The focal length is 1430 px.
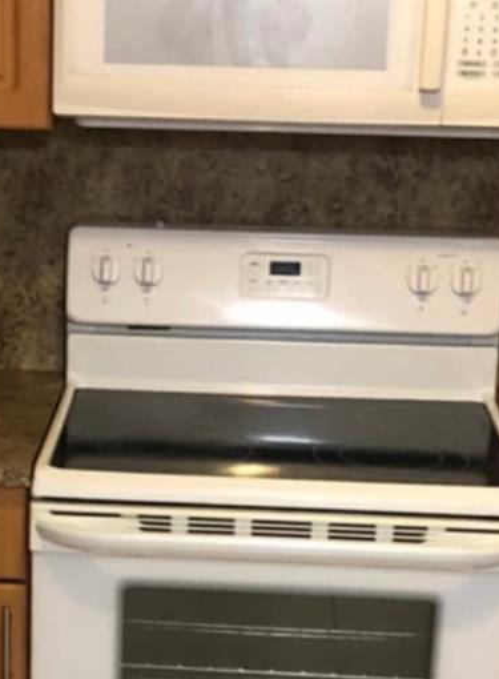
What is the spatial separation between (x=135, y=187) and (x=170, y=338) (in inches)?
10.6

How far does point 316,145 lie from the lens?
7.96 feet

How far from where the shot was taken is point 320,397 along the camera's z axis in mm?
2406

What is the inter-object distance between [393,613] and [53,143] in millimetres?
977

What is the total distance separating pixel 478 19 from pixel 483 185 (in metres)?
0.44

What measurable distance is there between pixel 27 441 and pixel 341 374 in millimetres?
592

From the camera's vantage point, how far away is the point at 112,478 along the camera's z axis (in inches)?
77.6

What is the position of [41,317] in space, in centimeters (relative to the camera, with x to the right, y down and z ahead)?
(-36, -4, 247)

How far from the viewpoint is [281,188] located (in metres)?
2.44

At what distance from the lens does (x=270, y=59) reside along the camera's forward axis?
6.79ft

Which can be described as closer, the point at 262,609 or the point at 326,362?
the point at 262,609

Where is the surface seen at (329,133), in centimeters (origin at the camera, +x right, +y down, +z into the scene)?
(13, -33, 235)

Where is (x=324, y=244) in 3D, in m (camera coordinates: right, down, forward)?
(0.12, -0.16, 2.38)

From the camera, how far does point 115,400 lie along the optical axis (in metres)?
2.34

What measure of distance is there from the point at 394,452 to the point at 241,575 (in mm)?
323

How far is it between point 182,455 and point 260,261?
1.40 feet

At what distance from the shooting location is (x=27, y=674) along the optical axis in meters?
2.05

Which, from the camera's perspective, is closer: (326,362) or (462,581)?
(462,581)

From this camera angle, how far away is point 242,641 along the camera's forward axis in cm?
203

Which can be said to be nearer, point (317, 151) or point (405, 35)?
point (405, 35)

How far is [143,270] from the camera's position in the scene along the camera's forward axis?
236 cm
